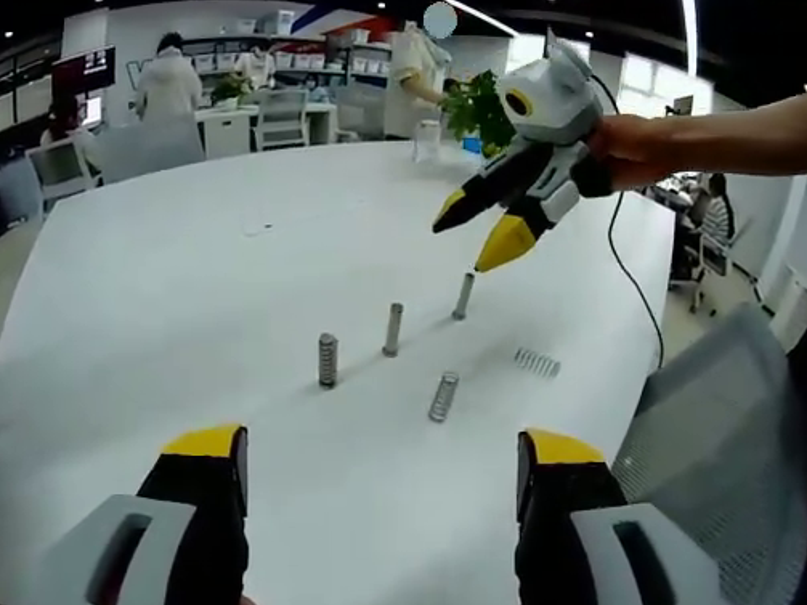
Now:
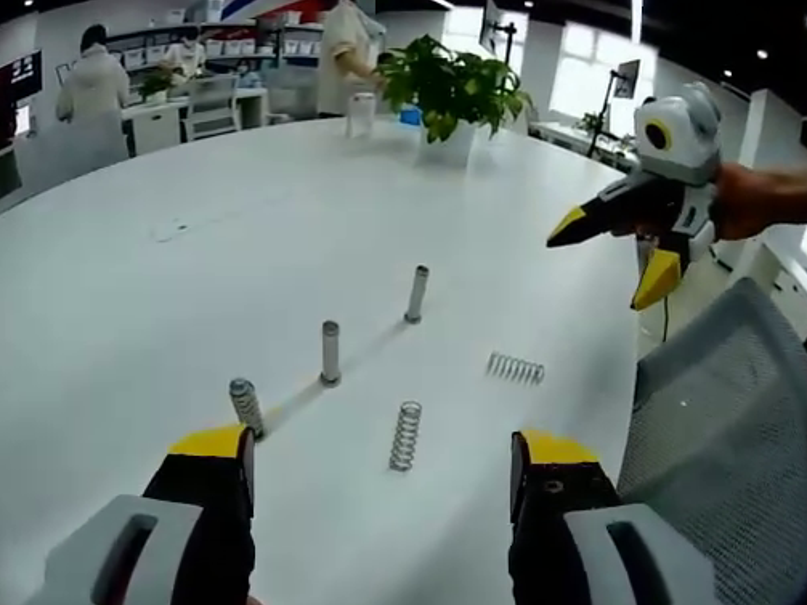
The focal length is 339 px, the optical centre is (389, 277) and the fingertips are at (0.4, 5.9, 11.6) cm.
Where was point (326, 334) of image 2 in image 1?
[392, 313]
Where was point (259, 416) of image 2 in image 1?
[335, 368]
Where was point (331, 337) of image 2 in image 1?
[396, 316]
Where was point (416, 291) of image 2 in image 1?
[463, 293]
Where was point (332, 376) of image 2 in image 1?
[392, 349]
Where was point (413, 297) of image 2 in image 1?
[460, 298]
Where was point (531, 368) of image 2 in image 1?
[550, 363]
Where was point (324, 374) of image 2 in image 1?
[386, 347]
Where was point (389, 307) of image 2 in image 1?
[440, 303]
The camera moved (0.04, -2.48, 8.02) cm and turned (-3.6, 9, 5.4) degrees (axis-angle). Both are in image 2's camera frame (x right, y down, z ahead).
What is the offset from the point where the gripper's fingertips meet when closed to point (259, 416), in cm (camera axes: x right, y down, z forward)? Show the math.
In image 1: (335, 368)
Lens distortion: too large to triangulate
Estimated depth ~ 19.4 cm
Right of the camera ~ -8.4 cm
Down from the camera ~ 8.9 cm
Offset = (right, down, depth) - fingertips = (-8.4, 8.9, 19.4) - (0.4, 5.9, 11.6) = (-8.8, 3.0, 7.8) cm
Between the fingers? no
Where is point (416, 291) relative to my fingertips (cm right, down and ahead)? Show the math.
In image 1: (463, 293)
Lens distortion: small
With the camera's turn undone = (463, 293) rotated by (3.6, -9, -5.4) degrees = (409, 267)
Disparity in y = 267 - 291 = -24 px
Pixels from centre = 267 - 277 = -10 px
Depth = (focal length * move down - pixels from centre * move ahead) / disparity = (339 * (-2.48) - (-10) * 8.02) / (-24) = (-840.72 - (-80.2)) / (-24) = -760.52 / (-24) = 31.7 cm
Right of the camera = (x - centre x) * depth / focal length = (416 - 389) * 31.7 / 339 = 2.5 cm
Down from the camera = (y - centre y) * depth / focal length = (291 - 277) * 31.7 / 339 = 1.3 cm
Offset = (right, down, depth) - fingertips = (2.5, 1.3, 31.7) - (0.4, 5.9, 11.6) = (2.1, -4.6, 20.1) cm
Between the fingers? no
